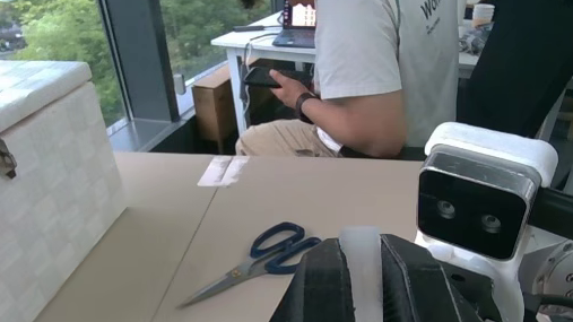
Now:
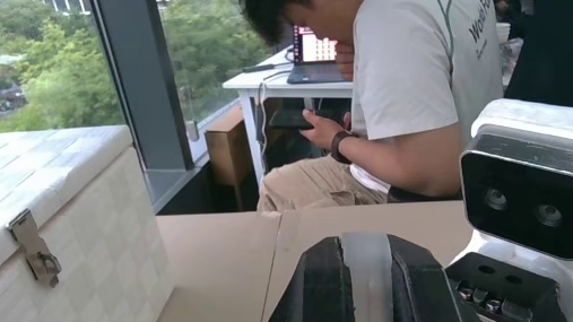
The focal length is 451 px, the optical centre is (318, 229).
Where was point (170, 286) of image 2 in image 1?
[121, 205]
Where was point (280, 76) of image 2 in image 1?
[268, 38]
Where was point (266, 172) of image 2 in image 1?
[245, 129]
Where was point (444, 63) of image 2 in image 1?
[391, 35]
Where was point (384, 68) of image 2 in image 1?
[340, 36]
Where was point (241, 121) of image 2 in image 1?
[228, 79]
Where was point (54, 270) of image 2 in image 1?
[11, 165]
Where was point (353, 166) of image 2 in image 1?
[318, 128]
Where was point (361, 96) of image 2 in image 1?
[317, 59]
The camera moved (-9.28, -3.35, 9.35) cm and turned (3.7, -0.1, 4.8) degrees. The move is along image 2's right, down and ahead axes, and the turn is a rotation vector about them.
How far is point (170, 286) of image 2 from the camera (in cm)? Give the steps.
In image 1: (121, 205)
Lens distortion: small
With the camera's turn undone = (121, 205) rotated by (-3.7, 0.1, -4.8) degrees = (122, 251)
Disparity in x = 122 - 170 = -48 px
Pixels from centre = 122 - 318 = -196 px
Depth = (focal length · move right - pixels from centre · move ahead) / disparity = (451 · (-9.28) - (-196) · 9.35) / (-48) = (-4185.28 - (-1832.6)) / (-48) = -2352.68 / (-48) = 49.0 cm
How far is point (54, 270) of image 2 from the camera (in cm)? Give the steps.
In image 1: (11, 165)
Lens distortion: small
With the camera's turn undone = (11, 165) rotated by (-3.7, 0.1, -4.8) degrees = (11, 220)
Disparity in y = 220 - 270 = -50 px
Pixels from centre = 220 - 229 = -9 px
Depth = (focal length · move down - pixels from centre · move ahead) / disparity = (451 · (-3.35) - (-9) · 9.35) / (-50) = (-1510.85 - (-84.15)) / (-50) = -1426.7 / (-50) = 28.5 cm
